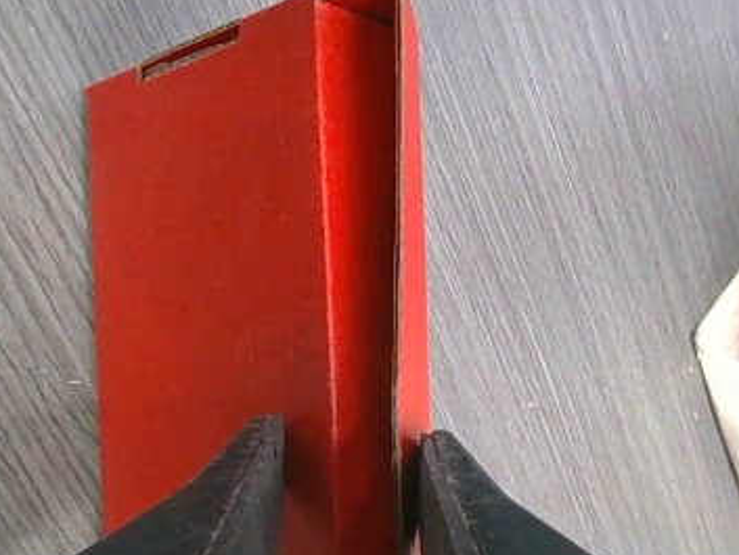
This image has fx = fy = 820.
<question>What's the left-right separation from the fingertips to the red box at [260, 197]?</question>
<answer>Left: 0.6 inches</answer>
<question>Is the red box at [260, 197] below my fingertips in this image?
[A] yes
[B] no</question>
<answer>B</answer>
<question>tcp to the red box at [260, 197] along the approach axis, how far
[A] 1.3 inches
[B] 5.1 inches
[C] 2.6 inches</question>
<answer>A</answer>
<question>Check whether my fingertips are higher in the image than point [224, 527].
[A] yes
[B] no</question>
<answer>A</answer>
